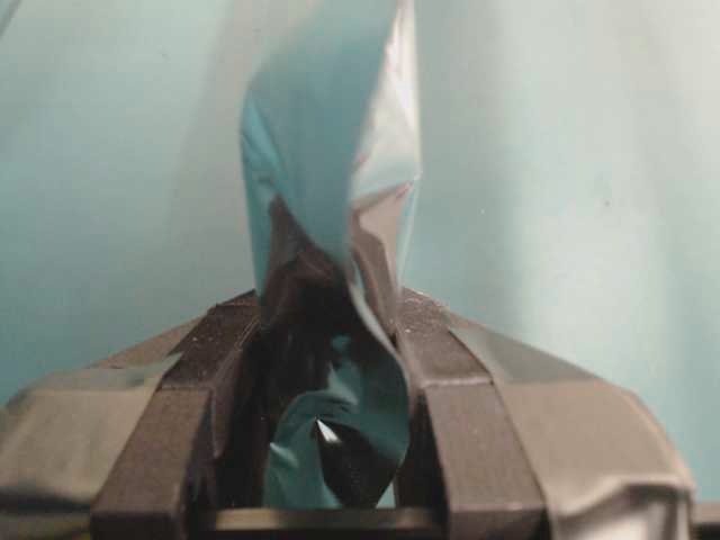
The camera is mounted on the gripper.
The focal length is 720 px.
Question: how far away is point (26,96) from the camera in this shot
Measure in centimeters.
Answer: 19.6 centimeters.

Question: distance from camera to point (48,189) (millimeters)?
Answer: 178 millimeters.

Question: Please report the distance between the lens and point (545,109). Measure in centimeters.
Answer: 20.6 centimeters.

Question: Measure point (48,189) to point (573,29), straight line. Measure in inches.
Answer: 6.5 inches.

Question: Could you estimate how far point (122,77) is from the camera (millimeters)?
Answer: 203 millimeters.

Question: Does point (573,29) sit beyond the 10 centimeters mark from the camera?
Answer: Yes.

